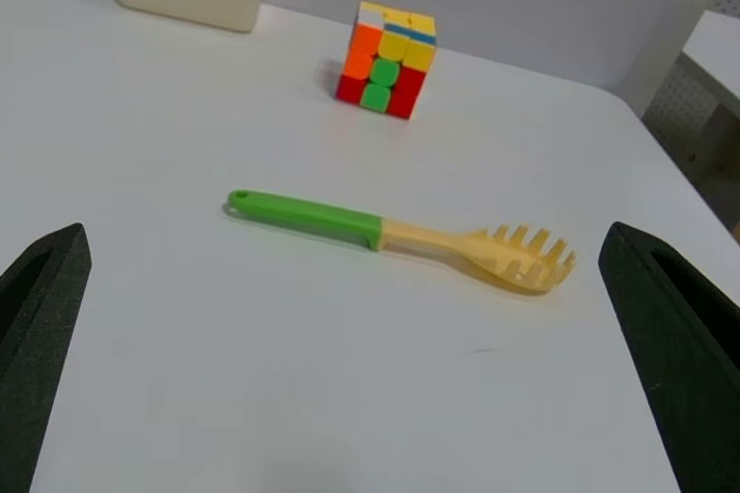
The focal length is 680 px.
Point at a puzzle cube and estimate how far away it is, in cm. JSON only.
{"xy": [391, 45], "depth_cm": 44.4}
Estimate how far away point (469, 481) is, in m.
0.241
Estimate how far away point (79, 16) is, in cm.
48.7
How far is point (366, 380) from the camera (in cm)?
26.9
